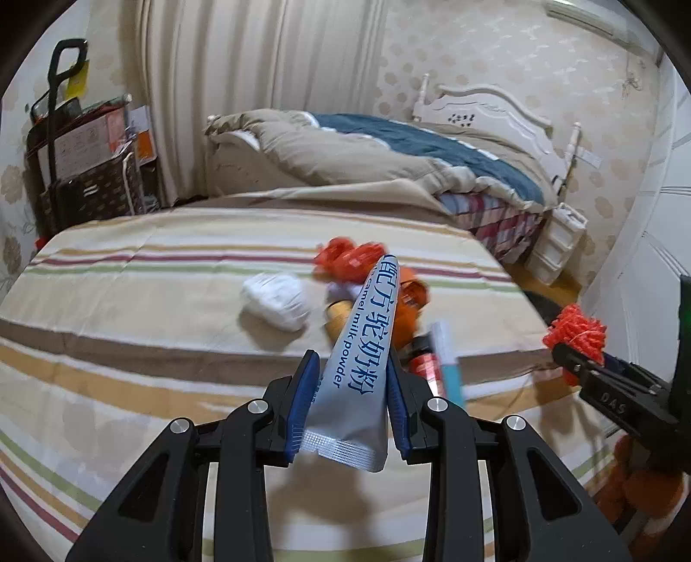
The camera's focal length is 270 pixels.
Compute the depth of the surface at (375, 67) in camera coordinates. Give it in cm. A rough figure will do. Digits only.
182
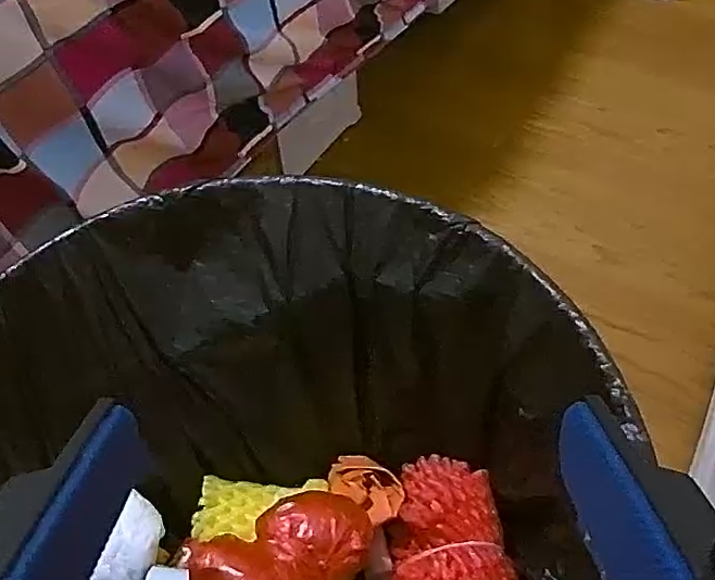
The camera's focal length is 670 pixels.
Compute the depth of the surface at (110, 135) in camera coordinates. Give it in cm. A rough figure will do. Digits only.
55
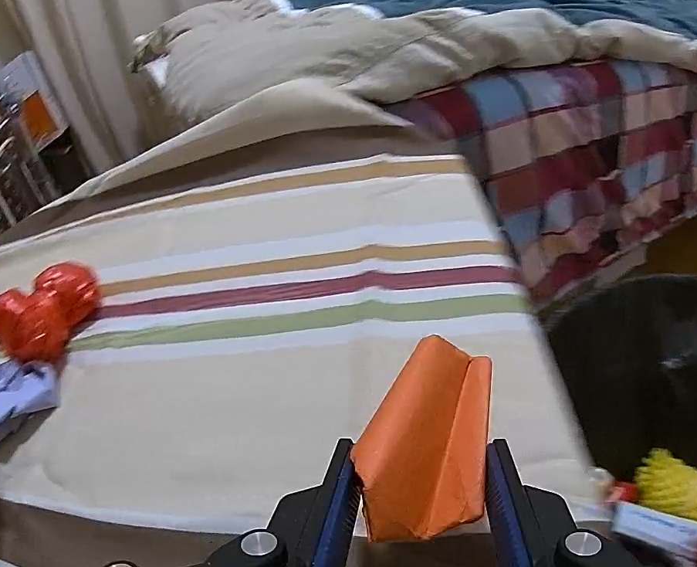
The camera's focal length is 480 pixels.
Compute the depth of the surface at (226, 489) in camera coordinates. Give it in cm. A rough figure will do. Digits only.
15
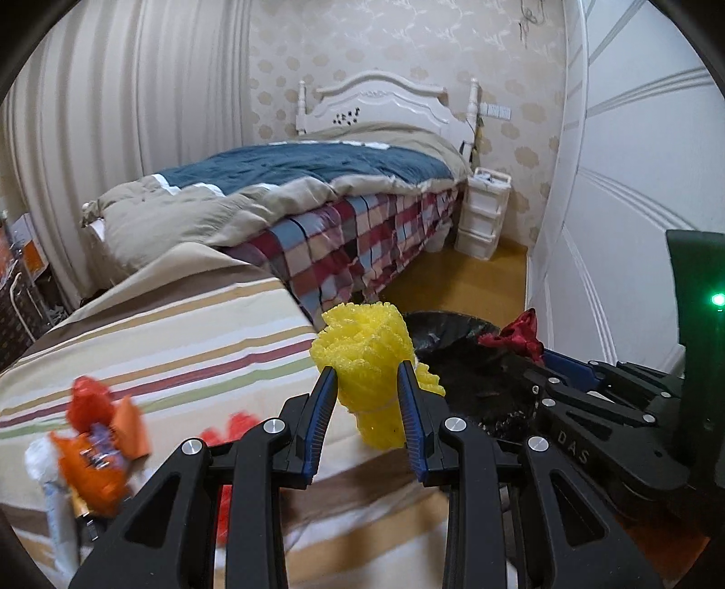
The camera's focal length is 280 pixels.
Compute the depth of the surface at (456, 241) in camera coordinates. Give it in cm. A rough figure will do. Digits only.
177
